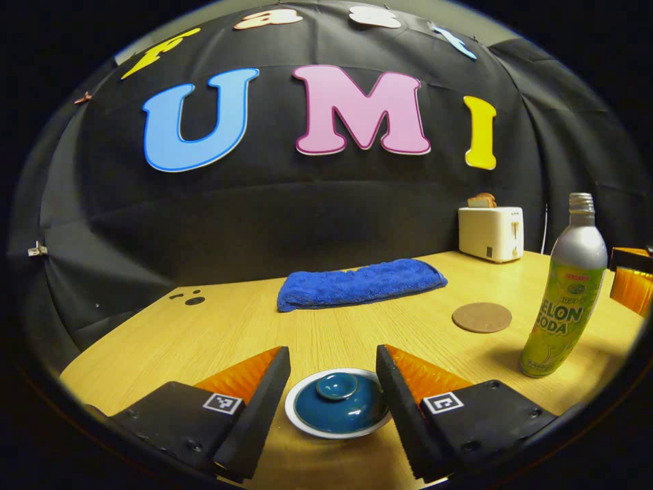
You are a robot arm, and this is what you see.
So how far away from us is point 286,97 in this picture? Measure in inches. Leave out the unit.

15.6

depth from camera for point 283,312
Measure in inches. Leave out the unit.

14.2

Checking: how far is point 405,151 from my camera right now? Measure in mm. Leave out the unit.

480

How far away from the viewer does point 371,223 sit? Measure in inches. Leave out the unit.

21.1

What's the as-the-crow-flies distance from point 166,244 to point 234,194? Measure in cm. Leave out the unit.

24.8

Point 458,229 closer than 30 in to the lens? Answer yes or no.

Yes.

